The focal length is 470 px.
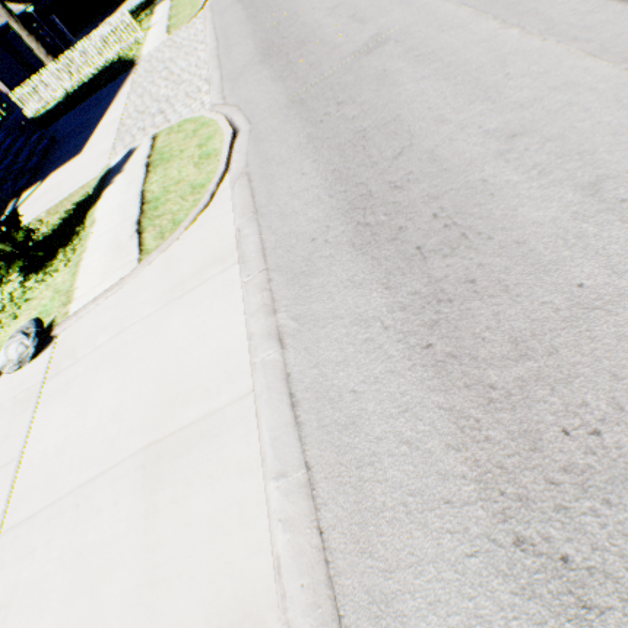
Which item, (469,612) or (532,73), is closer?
(469,612)

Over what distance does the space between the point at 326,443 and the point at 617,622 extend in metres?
2.10

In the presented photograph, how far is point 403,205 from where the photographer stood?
5.04 meters

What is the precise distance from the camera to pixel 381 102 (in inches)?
267

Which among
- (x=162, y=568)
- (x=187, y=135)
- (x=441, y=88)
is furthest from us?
(x=187, y=135)

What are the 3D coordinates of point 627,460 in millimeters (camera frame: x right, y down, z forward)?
(1809, 846, 2576)

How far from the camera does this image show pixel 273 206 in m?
6.48

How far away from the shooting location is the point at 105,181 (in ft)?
35.8

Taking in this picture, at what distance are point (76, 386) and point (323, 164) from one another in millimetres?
4366

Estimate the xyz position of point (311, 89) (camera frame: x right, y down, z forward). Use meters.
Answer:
(-0.01, -4.05, 8.46)

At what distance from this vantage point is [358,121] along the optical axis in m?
6.77

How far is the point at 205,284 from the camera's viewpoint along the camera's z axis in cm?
609

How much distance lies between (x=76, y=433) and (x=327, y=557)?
3.66 metres

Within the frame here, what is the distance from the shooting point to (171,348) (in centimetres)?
557

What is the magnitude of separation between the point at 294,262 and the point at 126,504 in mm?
2944

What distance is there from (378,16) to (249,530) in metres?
9.40

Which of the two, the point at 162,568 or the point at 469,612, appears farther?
the point at 162,568

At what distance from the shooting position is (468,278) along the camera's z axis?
13.0 ft

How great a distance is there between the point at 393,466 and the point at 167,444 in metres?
2.35

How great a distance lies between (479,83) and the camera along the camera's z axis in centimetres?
578

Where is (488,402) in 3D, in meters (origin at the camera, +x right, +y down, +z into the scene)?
(1.24, 0.62, 3.21)

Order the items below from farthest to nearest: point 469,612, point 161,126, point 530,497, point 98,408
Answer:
1. point 161,126
2. point 98,408
3. point 530,497
4. point 469,612

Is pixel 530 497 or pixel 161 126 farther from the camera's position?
pixel 161 126
